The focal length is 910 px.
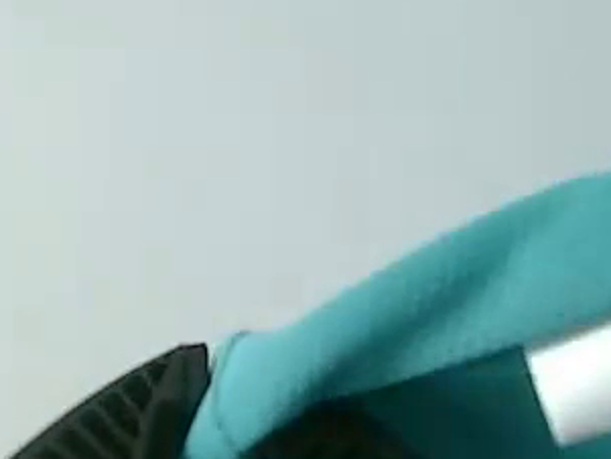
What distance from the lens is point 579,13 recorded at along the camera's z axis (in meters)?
0.516

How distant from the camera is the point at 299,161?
1.743ft

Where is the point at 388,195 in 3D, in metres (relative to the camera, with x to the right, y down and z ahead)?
(0.049, -0.020, 0.536)

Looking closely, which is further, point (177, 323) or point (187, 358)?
point (177, 323)

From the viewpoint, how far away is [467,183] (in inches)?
20.99

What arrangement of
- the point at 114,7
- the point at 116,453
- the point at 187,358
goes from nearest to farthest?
the point at 116,453 < the point at 187,358 < the point at 114,7

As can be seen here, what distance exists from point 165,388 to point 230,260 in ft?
1.395

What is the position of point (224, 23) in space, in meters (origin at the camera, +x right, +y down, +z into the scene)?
(-0.046, -0.116, 0.512)

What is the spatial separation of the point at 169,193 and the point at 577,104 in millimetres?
239

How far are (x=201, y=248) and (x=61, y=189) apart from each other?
89mm

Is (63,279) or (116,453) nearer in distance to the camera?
(116,453)

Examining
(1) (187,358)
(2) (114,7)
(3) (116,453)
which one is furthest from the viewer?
(2) (114,7)

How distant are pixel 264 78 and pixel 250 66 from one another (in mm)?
11

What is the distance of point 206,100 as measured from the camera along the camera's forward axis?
0.521 meters

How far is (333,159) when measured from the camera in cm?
53.1

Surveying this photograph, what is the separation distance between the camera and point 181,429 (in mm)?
119

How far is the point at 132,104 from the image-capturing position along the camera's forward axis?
0.520 metres

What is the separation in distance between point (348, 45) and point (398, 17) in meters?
0.032

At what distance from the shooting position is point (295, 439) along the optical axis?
11.4cm

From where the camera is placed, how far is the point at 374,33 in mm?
517

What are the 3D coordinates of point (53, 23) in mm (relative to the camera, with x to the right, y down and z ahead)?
(-141, -115, 506)

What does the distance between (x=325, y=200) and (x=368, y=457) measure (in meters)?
0.431

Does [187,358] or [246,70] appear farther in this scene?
[246,70]
